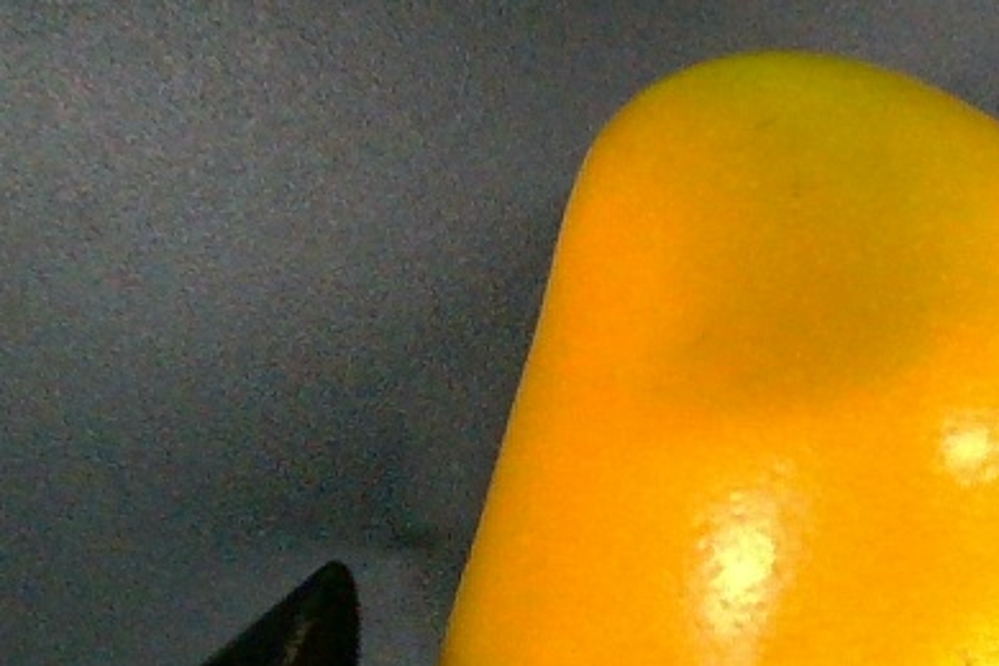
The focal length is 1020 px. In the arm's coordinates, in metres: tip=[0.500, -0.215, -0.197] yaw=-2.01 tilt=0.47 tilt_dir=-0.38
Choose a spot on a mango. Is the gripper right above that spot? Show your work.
Mango: at (859, 572)
Spot straight below the gripper: (733, 607)
Error right in the picture ≈ 0.005 m
Error up in the picture ≈ 0.012 m
Picture right, in the arm's axes = (cos(yaw), sin(yaw)) = (cos(-2.01), sin(-2.01)) = (-0.425, -0.905)
Picture up, in the arm's axes = (-sin(yaw), cos(yaw)) = (0.905, -0.425)
Move = error right × picture right + error up × picture up = 0.005 × (-0.425, -0.905) + 0.012 × (0.905, -0.425) = (0.009, -0.010) m
Goal = tip + move = (0.500, -0.215) + (0.009, -0.010) = (0.509, -0.225) m
Distance to move = √(0.009² + (-0.010)²) = 0.013 m
Lined up (within 0.02 m)? 0.013 < 0.02, so yes
